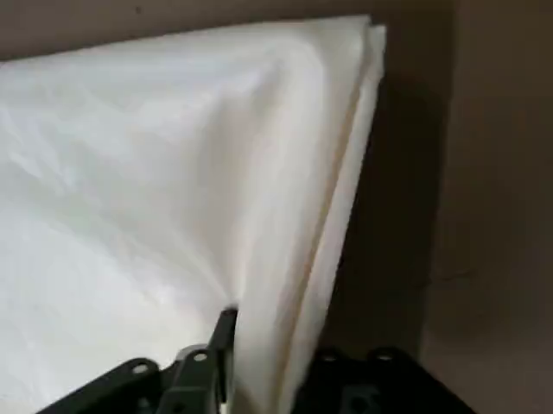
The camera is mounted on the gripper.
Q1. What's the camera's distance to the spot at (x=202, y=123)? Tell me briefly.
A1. Approximately 12.1 centimeters.

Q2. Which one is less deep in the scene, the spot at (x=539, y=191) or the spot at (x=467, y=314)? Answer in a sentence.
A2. The spot at (x=539, y=191) is in front.

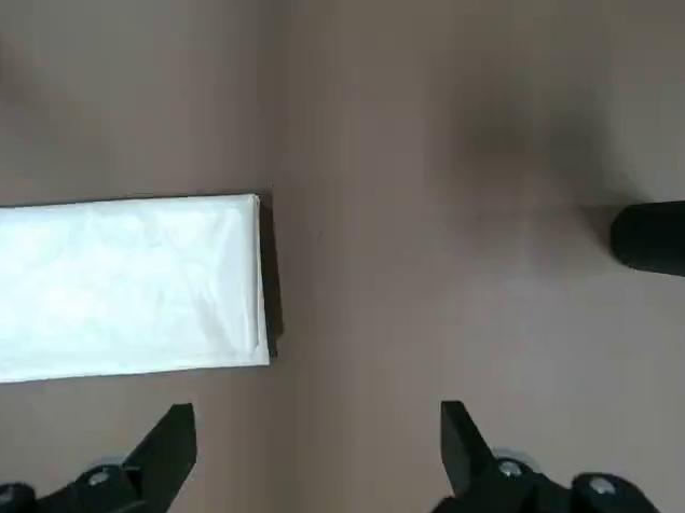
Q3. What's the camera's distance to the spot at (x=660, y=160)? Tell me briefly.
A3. Approximately 58.5 centimeters.

